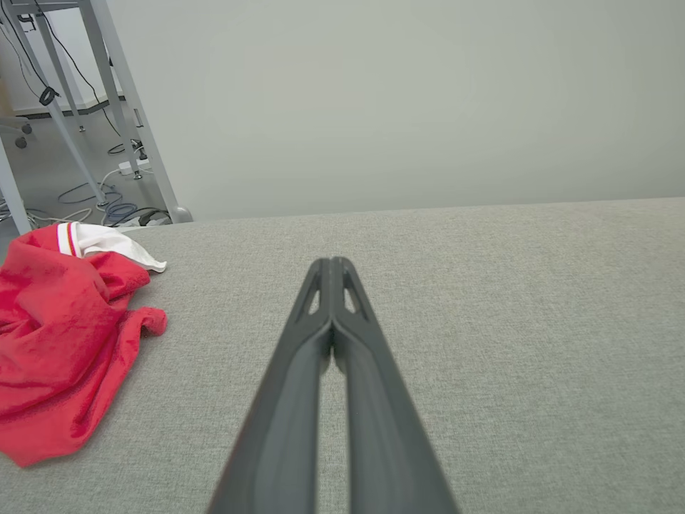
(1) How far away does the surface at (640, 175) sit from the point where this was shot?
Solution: Around 64.0 cm.
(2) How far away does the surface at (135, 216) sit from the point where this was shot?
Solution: Around 118.9 cm.
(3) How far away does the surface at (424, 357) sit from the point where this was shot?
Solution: Around 27.2 cm.
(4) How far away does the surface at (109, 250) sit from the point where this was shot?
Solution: Around 34.3 cm.
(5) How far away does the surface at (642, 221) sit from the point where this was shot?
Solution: Around 41.9 cm.
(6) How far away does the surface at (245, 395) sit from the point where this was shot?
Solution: Around 25.3 cm.
